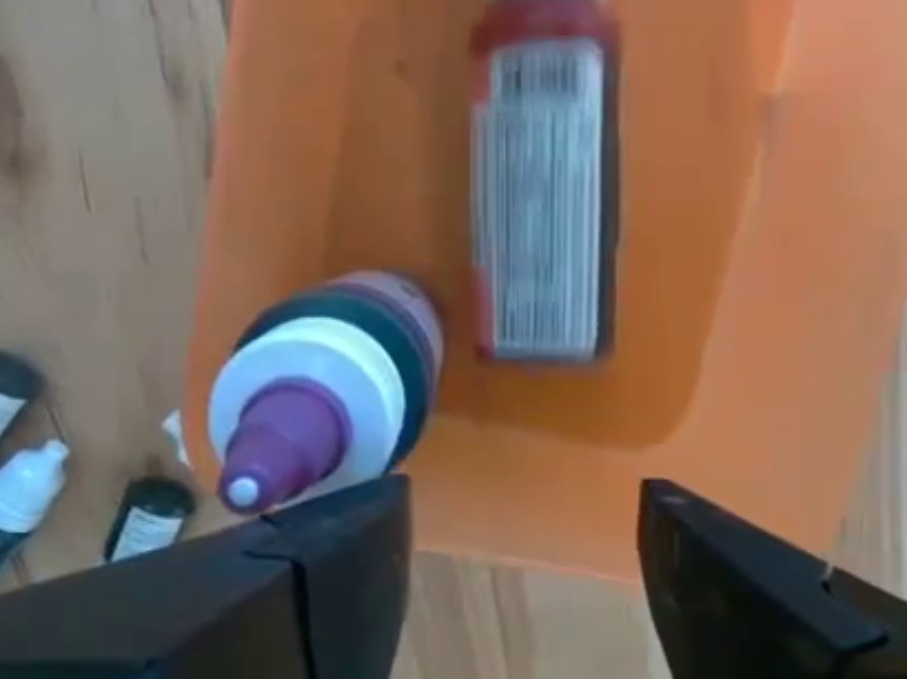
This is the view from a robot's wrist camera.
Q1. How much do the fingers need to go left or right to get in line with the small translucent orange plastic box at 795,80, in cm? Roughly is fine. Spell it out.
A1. Right seven centimetres.

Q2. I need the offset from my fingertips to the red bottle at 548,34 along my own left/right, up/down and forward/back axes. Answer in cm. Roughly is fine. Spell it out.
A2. Right one centimetre; up seven centimetres; forward seven centimetres.

